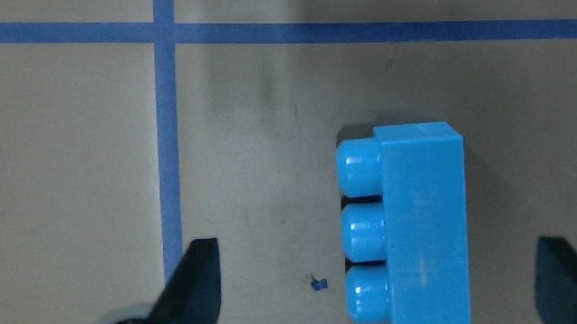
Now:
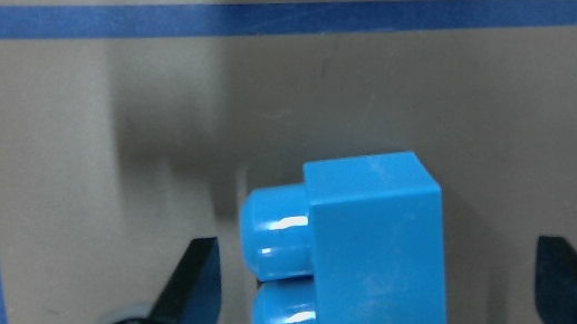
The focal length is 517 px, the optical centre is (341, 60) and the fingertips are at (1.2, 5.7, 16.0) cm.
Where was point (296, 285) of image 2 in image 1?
[371, 205]
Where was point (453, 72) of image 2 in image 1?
[473, 68]
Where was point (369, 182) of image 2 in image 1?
[417, 134]
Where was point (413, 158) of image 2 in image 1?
[446, 124]
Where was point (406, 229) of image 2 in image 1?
[441, 163]
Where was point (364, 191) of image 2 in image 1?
[414, 138]
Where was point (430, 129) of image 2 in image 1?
[457, 107]
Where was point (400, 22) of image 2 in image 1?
[437, 36]
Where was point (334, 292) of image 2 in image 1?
[395, 203]
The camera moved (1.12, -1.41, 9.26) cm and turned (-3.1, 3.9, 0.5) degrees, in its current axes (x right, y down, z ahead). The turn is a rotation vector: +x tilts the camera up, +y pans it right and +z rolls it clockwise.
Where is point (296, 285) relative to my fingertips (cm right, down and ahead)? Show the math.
Same point in image 1: (371, 205)
Lens distortion: small
With the camera's turn undone = (371, 205) rotated by (3.1, -3.9, -0.5) degrees = (337, 175)
Disparity in y = 175 - 285 = -110 px
Pixels from centre = 175 - 60 = 115 px
Depth = (focal length × move down - pixels from centre × move ahead) / disparity = (517 × (-1.41) - 115 × 9.26) / (-110) = (-728.97 - 1064.9) / (-110) = -1793.87 / (-110) = 16.3 cm
Right of the camera = (x - centre x) × depth / focal length = (296 - 341) × 16.3 / 517 = -1.4 cm
Down from the camera = (y - centre y) × depth / focal length = (285 - 60) × 16.3 / 517 = 7.1 cm
Offset = (right, down, depth) - fingertips = (-1.4, 7.1, 16.3) - (1.2, 5.7, 16.0) = (-2.6, 1.4, 0.3) cm
Between the fingers? maybe
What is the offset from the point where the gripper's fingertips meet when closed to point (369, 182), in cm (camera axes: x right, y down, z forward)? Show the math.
Same point in image 1: (417, 134)
Lens distortion: small
With the camera's turn undone = (417, 134) rotated by (3.1, -3.9, -0.5) degrees = (381, 105)
Disparity in y = 105 - 182 = -77 px
Pixels from centre = 105 - 60 = 45 px
Depth = (focal length × move down - pixels from centre × move ahead) / disparity = (517 × (-1.41) - 45 × 9.26) / (-77) = (-728.97 - 416.7) / (-77) = -1145.67 / (-77) = 14.9 cm
Right of the camera = (x - centre x) × depth / focal length = (369 - 341) × 14.9 / 517 = 0.8 cm
Down from the camera = (y - centre y) × depth / focal length = (182 - 60) × 14.9 / 517 = 3.5 cm
Offset = (right, down, depth) - fingertips = (0.8, 3.5, 14.9) - (1.2, 5.7, 16.0) = (-0.4, -2.2, -1.1) cm
Between the fingers? no
